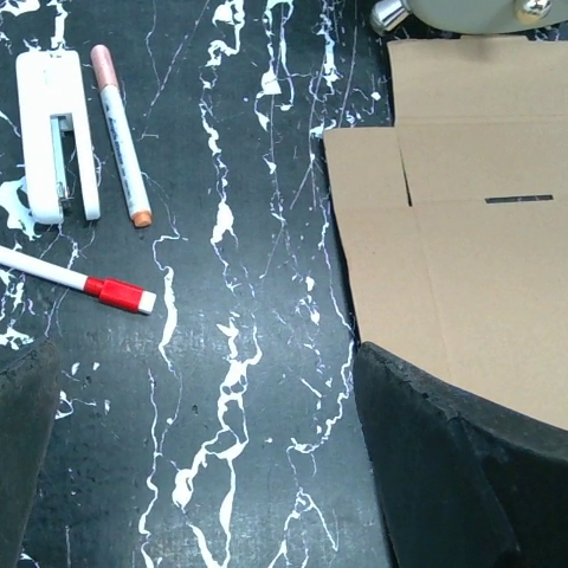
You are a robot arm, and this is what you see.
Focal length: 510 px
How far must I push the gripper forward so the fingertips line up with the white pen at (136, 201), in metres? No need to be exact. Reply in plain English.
Along where the gripper points, the separation between its tips and the white pen at (136, 201) is 0.16m.
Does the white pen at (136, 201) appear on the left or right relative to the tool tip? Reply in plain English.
The white pen at (136, 201) lies to the gripper's left.
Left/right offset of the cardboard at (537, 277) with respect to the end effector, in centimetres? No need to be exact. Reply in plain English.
Compared with the fingertips, the cardboard at (537, 277) sits off to the side by 23cm to the right.
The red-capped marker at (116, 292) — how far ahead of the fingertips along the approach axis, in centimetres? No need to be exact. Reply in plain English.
Moving straight along its axis, the tool tip reaches the level of the red-capped marker at (116, 292) after 11cm.
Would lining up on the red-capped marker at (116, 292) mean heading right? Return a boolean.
false
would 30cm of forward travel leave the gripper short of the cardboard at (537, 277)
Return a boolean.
false
